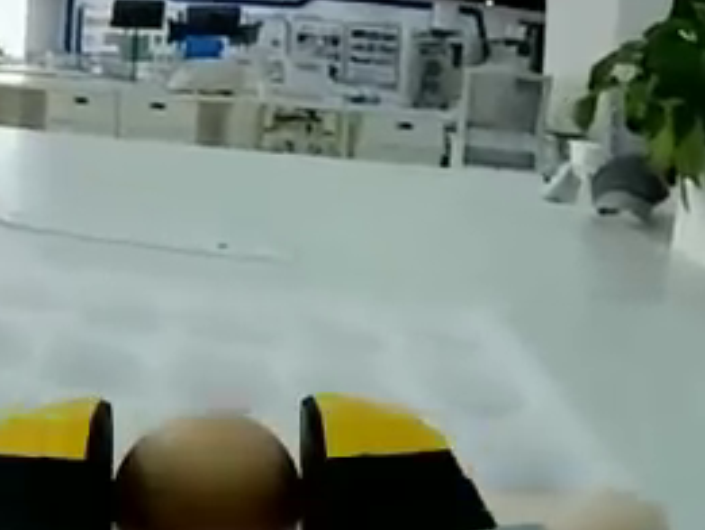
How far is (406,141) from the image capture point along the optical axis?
2.808 meters

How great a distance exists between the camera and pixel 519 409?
238mm

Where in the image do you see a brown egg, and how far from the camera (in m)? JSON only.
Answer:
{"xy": [206, 507], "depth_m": 0.091}

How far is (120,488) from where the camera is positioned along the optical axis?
0.094 metres

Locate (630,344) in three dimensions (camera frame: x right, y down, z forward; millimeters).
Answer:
(206, 67, 384)

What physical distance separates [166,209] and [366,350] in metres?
0.386

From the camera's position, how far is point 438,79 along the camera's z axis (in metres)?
3.475

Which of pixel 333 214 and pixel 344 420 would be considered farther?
pixel 333 214

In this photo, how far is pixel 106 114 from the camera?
2.553m

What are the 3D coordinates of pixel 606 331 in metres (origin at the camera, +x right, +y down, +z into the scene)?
(0.196, 0.059, 0.407)

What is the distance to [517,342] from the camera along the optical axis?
0.996 ft

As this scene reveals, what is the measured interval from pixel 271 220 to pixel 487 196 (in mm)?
394

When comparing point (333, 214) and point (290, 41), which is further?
point (290, 41)

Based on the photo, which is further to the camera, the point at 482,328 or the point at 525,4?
the point at 525,4

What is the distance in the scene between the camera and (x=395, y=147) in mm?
2818

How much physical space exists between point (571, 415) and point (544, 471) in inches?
1.90

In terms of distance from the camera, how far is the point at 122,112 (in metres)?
2.560

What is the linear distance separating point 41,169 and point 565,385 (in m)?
0.683
